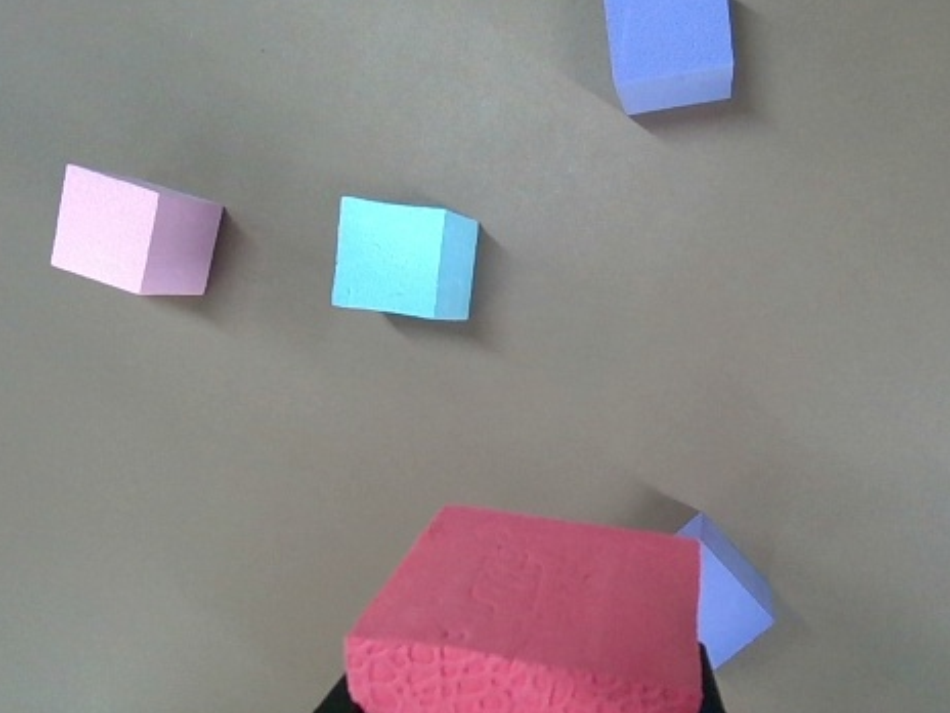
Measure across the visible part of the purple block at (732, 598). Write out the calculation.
Physical span ~ 7.3 cm
Opposite edges: (718, 527), (742, 648)
Apparent span = sqrt((742 - 718)**2 + (648 - 527)**2) = 123 px
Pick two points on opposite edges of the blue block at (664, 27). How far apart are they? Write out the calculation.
Physical span ~ 5.9 cm
Opposite edges: (609, 34), (729, 20)
Apparent span = sqrt((729 - 609)**2 + (34 - 20)**2) = 121 px
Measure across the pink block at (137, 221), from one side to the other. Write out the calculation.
Physical span ~ 6.2 cm
Opposite edges: (122, 288), (146, 182)
Apparent span = sqrt((146 - 122)**2 + (288 - 182)**2) = 109 px
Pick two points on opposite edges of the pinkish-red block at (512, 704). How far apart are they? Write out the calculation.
Physical span ~ 5.8 cm
Opposite edges: (355, 698), (696, 712)
Apparent span = sqrt((696 - 355)**2 + (712 - 698)**2) = 341 px
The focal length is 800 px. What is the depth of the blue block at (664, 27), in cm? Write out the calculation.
Depth = focal length * physical span / apparent span = 800 * 5.9 / 121 = 39.0 cm
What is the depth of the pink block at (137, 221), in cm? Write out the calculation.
Depth = focal length * physical span / apparent span = 800 * 6.2 / 109 = 45.5 cm
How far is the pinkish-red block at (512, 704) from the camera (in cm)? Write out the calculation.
Depth = focal length * physical span / apparent span = 800 * 5.8 / 341 = 13.6 cm
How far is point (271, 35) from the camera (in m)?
0.484
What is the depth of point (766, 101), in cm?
44.3
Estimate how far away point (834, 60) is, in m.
0.436
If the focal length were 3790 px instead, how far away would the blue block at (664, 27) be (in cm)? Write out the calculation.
Depth = focal length * physical span / apparent span = 3790 * 5.9 / 121 = 184.8 cm
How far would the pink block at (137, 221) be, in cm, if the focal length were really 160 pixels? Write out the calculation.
Depth = focal length * physical span / apparent span = 160 * 6.2 / 109 = 9.1 cm
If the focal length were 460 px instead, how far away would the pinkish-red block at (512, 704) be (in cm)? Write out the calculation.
Depth = focal length * physical span / apparent span = 460 * 5.8 / 341 = 7.8 cm
